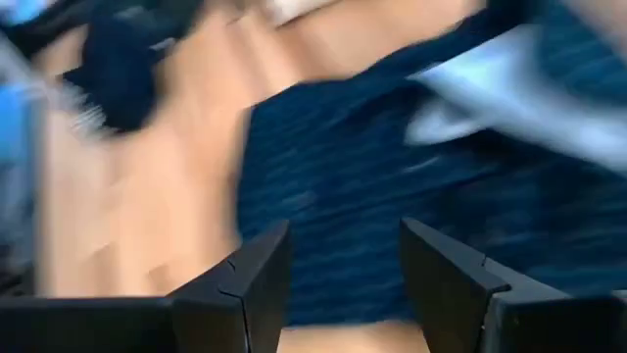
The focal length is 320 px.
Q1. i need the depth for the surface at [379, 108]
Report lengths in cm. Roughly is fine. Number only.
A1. 25

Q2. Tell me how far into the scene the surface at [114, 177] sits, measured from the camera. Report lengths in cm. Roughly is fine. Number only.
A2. 38

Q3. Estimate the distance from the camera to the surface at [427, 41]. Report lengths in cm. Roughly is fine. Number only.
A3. 28

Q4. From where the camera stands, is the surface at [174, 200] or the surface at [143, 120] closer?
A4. surface at [174, 200]

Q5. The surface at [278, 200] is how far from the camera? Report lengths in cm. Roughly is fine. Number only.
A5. 27

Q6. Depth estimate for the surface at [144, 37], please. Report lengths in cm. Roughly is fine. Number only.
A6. 39

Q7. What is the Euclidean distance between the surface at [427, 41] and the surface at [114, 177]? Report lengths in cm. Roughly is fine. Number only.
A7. 38

